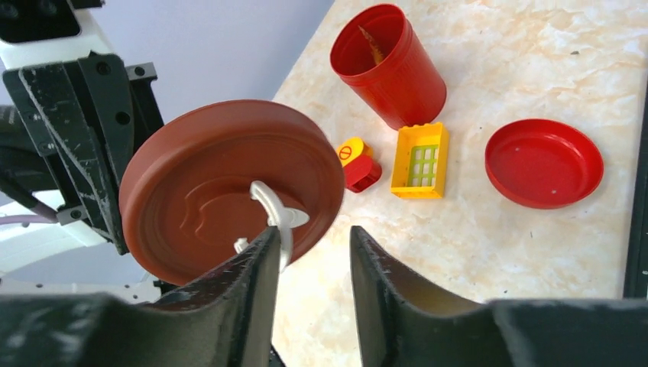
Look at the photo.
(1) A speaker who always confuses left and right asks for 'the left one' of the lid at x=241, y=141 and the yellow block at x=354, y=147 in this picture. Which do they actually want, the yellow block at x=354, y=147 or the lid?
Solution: The yellow block.
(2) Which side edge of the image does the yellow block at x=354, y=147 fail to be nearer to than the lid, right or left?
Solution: Left.
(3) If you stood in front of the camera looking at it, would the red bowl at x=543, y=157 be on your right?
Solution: No.
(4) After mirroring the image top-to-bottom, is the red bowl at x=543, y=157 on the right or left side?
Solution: Right.
